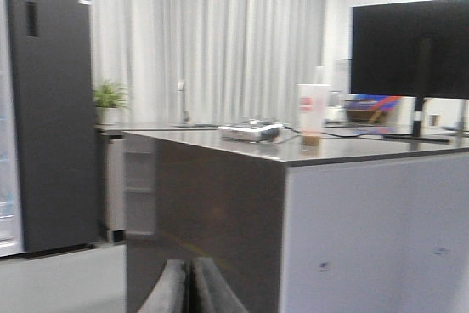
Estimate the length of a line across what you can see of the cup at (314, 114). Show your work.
Actual span ≈ 7.2 cm
Opposite edges: (299, 114), (324, 114)
Apparent span = 324 - 299 = 25 px
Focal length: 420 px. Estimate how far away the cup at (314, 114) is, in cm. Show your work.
Depth = focal length · actual span / apparent span = 420 · 7.2 / 25 = 121.0 cm
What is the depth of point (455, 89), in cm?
155.5
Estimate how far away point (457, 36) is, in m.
1.486
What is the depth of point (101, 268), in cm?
260.6
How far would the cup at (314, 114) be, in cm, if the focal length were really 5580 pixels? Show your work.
Depth = focal length · actual span / apparent span = 5580 · 7.2 / 25 = 1607.0 cm
